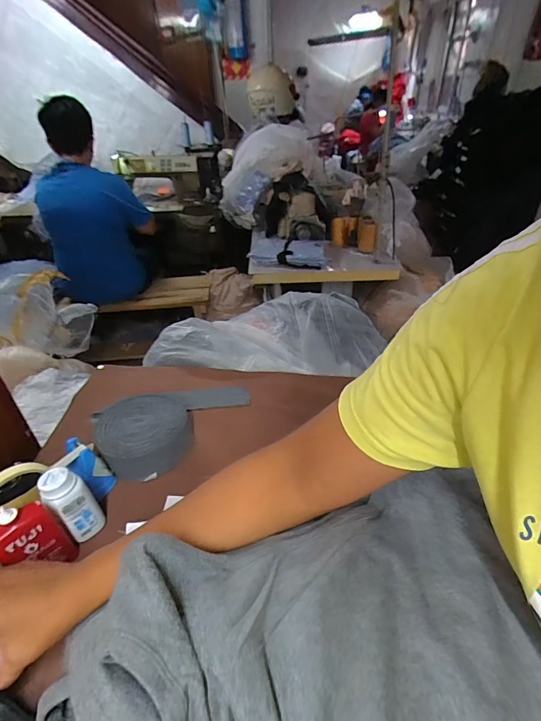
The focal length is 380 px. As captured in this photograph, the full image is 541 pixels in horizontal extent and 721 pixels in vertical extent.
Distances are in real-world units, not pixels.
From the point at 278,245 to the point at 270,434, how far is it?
106.9 centimetres

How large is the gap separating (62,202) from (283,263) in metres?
0.904

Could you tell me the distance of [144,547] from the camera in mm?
282

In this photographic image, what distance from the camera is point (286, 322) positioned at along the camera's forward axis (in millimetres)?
884

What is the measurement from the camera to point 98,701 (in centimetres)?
22.6

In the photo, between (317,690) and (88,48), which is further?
(88,48)

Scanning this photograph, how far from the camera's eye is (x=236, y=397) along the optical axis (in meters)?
0.653

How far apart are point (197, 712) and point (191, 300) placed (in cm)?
176.3

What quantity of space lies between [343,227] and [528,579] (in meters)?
1.489

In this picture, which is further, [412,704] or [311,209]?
[311,209]

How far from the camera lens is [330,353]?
81.2cm

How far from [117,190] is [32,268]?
2.082ft

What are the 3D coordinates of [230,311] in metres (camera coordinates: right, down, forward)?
(-0.206, -0.249, 1.952)

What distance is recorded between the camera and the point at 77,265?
1.808 metres

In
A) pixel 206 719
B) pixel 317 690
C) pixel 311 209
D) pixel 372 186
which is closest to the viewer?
pixel 206 719

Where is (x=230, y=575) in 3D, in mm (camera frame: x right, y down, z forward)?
(-33, 176, 302)

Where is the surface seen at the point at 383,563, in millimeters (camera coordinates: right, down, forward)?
(96, 172, 313)

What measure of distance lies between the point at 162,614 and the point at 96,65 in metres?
2.756

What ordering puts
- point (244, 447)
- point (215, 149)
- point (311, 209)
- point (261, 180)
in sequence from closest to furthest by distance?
point (244, 447), point (311, 209), point (261, 180), point (215, 149)

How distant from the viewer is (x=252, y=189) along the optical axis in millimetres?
1714

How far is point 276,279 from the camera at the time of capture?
1388 millimetres

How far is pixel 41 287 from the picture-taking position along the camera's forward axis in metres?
1.298

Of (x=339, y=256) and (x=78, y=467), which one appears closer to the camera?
(x=78, y=467)
